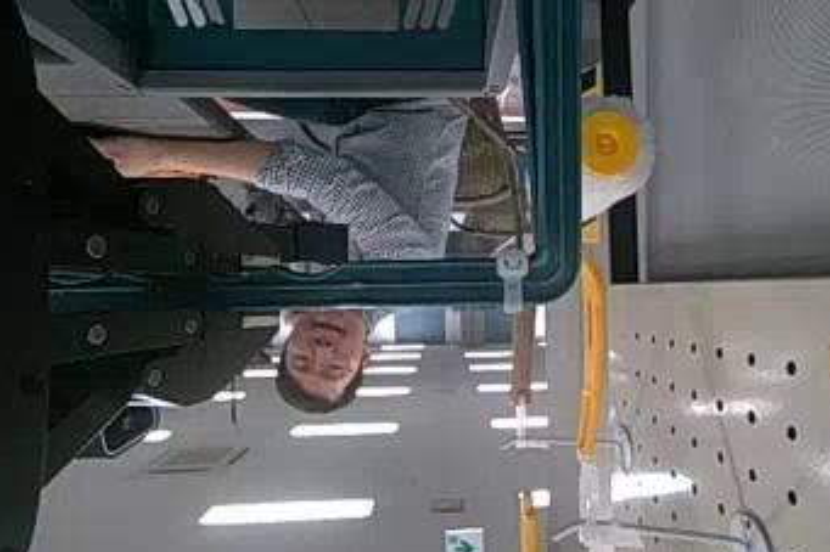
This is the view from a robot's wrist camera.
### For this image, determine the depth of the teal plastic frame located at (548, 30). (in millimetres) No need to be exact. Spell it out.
One hundred twenty millimetres

